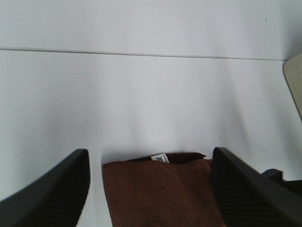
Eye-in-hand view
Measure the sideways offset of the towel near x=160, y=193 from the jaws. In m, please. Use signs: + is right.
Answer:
+0.016
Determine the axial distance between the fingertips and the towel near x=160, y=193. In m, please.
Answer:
0.139
